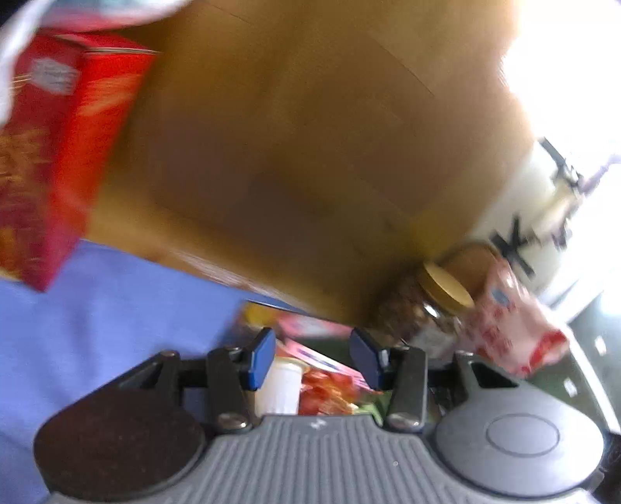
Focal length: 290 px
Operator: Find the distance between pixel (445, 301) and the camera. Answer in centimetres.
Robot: Around 32.6 cm.
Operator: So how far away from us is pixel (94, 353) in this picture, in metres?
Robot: Around 0.160 m.
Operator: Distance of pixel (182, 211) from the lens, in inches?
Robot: Around 11.3 in.
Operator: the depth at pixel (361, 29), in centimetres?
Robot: Around 19.2 cm.
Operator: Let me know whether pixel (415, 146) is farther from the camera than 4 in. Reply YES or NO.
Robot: YES.
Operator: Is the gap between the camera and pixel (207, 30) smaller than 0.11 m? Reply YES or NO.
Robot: NO.
